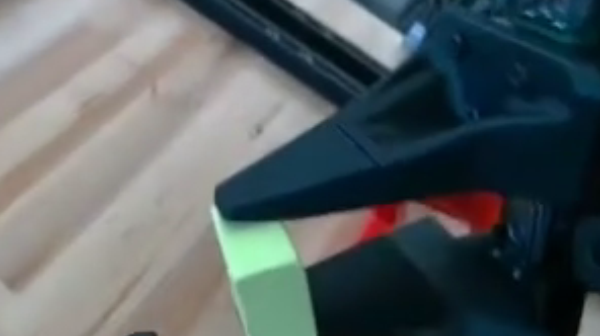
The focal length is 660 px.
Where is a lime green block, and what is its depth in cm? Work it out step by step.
Location: (262, 292)
Edges: (231, 294), (306, 274)
Apparent span = sqrt((306 - 231)**2 + (294 - 274)**2) = 78 px
Physical span ~ 1.6 cm
Distance from the camera = focal length * physical span / apparent span = 660 * 1.6 / 78 = 13.5 cm
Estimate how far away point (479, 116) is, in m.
0.159
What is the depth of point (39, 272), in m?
0.383
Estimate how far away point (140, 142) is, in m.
0.473
